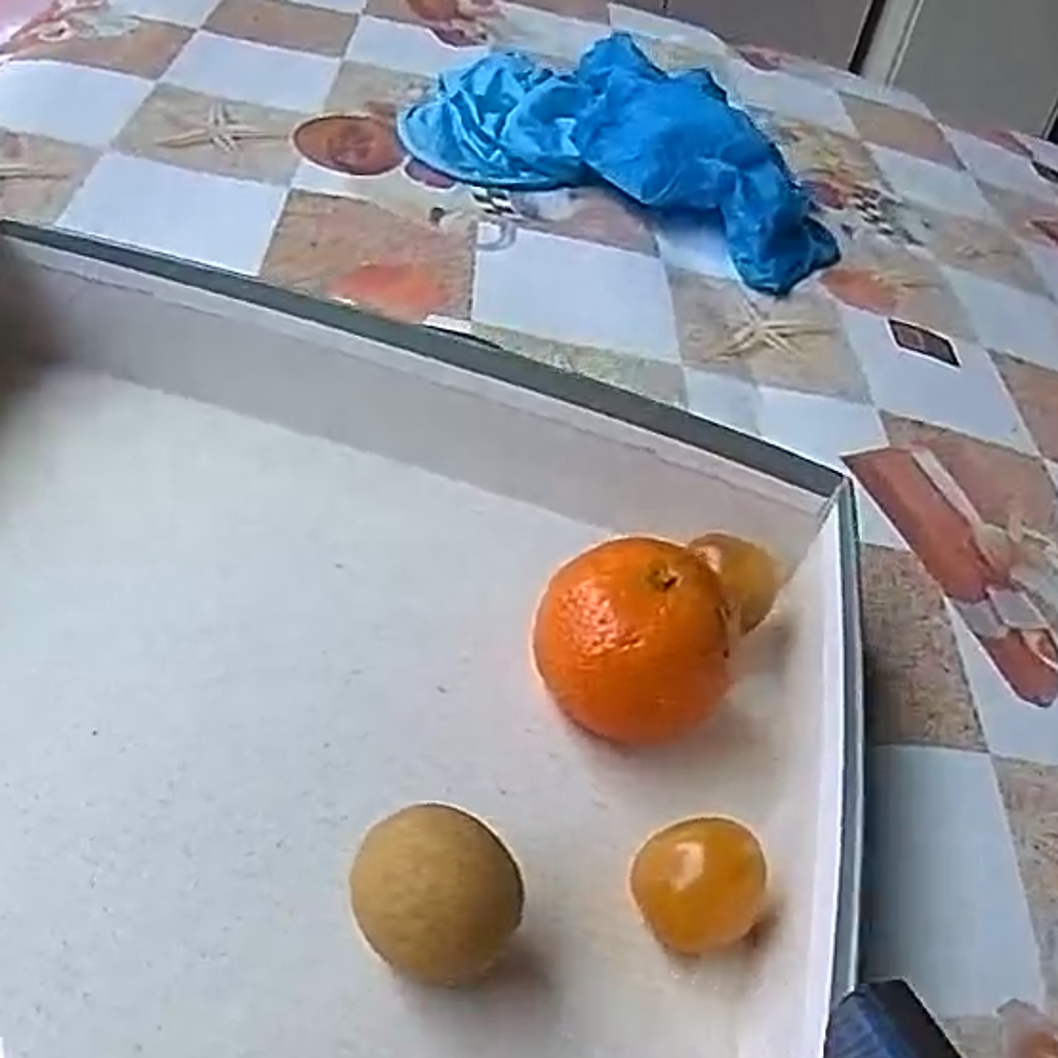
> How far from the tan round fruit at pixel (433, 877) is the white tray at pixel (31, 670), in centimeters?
9.0 centimeters
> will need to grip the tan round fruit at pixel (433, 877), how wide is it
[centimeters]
2.7 centimeters
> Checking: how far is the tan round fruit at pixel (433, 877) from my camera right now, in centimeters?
17.1 centimeters
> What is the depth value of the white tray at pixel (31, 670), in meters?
0.212 meters
